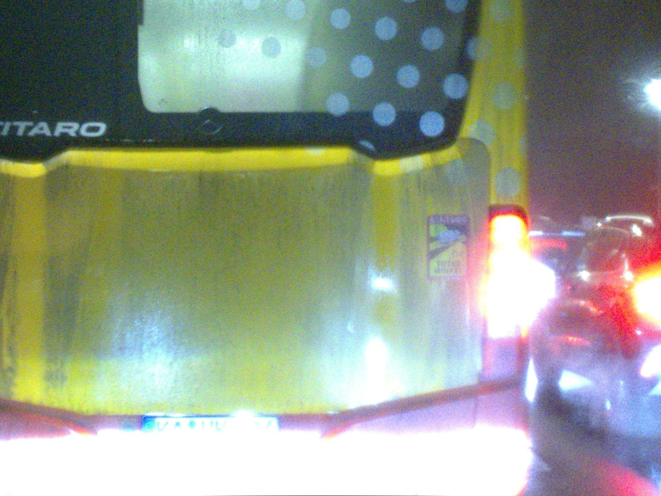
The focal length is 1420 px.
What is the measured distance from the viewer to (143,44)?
532cm

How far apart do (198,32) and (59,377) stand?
1396mm

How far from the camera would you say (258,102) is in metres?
5.38

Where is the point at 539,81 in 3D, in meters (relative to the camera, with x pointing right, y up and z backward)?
(0.81, 0.64, -5.49)

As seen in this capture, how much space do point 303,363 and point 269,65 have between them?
112 centimetres

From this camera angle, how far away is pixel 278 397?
536cm

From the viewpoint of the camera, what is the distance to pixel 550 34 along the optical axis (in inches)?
215

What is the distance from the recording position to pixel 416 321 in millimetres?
5385

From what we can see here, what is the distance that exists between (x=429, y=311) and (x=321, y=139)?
0.77 metres

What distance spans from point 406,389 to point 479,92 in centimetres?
116

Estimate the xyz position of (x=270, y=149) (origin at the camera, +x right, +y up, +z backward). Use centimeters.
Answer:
(-23, 37, -536)

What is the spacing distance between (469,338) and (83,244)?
151 cm

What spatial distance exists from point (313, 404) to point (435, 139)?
111 cm

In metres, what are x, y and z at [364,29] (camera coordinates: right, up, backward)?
(0.13, 0.82, -5.35)

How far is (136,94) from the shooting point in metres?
5.35

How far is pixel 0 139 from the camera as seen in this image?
5332 millimetres

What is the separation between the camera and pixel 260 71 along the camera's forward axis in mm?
5350

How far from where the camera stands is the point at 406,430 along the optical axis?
539 cm
